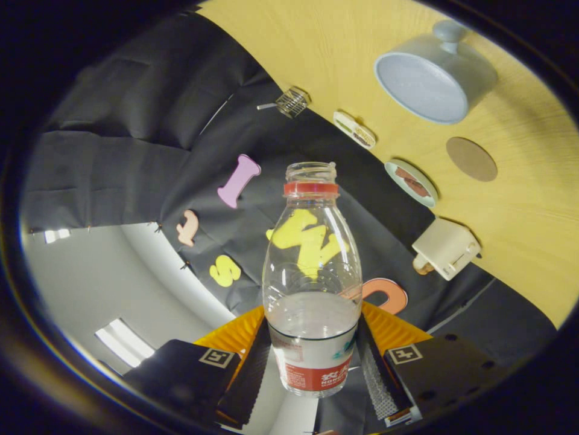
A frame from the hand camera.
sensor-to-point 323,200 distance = 10.0 centimetres
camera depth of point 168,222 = 128.0 centimetres
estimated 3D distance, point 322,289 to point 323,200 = 5.2 centimetres
